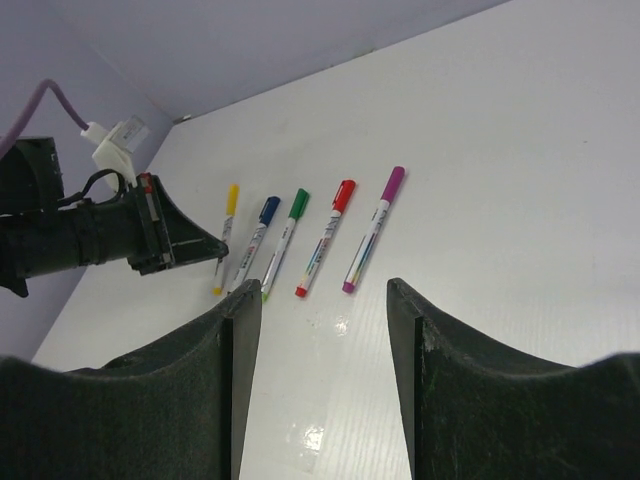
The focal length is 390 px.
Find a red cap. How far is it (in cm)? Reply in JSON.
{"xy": [347, 185], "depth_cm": 42.8}
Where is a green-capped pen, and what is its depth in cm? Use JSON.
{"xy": [301, 200], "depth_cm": 46.1}
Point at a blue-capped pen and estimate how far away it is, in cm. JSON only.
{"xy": [272, 202], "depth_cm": 48.8}
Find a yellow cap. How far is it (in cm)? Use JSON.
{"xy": [234, 189], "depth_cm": 55.9}
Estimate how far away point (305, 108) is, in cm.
59.1
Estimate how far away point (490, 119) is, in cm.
38.2
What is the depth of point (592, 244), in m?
0.271
